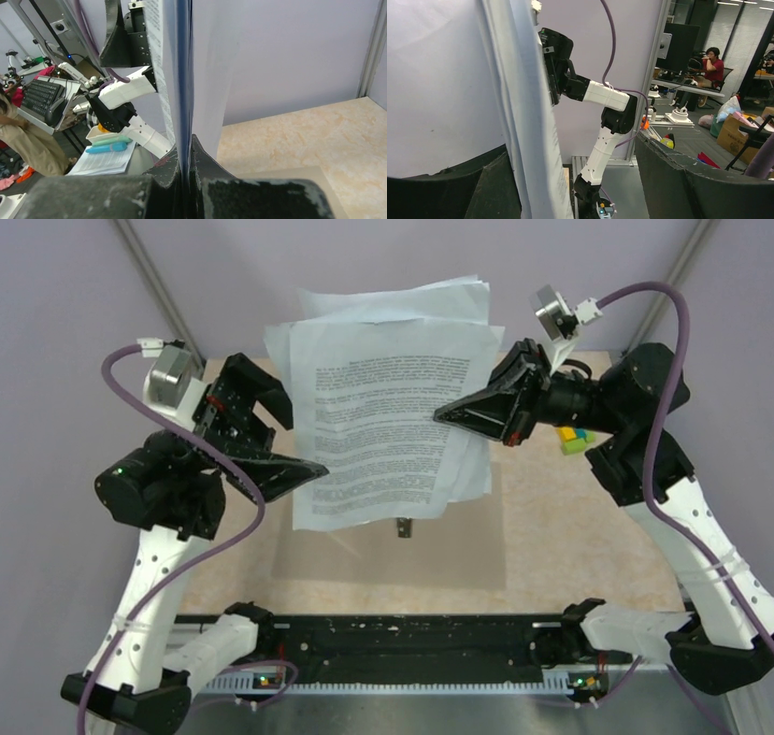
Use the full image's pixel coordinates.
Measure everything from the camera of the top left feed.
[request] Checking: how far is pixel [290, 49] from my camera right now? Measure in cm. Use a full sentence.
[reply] In camera coordinates, pixel [290, 49] has a depth of 74.3 cm.
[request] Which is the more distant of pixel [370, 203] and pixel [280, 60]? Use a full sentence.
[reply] Between pixel [370, 203] and pixel [280, 60], the one lying at greater depth is pixel [280, 60].
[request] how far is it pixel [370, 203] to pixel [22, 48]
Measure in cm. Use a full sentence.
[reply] A string stretched from pixel [370, 203] to pixel [22, 48] would measure 436.5 cm.
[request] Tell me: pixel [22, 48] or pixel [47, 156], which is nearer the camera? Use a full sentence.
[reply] Between pixel [22, 48] and pixel [47, 156], the one more in the foreground is pixel [47, 156].
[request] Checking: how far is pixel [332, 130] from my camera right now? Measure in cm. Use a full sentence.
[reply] The range from the camera to pixel [332, 130] is 72.7 cm.
